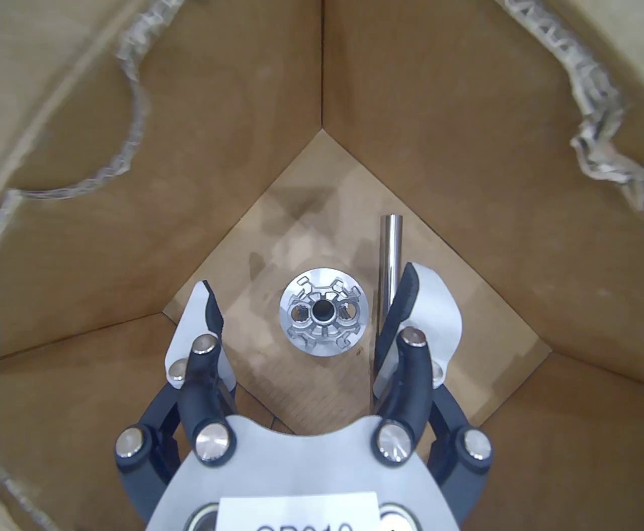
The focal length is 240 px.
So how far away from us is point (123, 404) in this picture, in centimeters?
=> 12.9 centimeters
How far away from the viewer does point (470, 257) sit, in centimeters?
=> 19.8 centimeters
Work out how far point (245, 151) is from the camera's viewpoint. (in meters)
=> 0.149 meters
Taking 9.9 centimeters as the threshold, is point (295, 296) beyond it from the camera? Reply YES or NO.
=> YES
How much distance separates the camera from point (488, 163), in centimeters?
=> 11.1 centimeters
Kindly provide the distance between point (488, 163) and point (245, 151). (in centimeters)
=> 13.1 centimeters
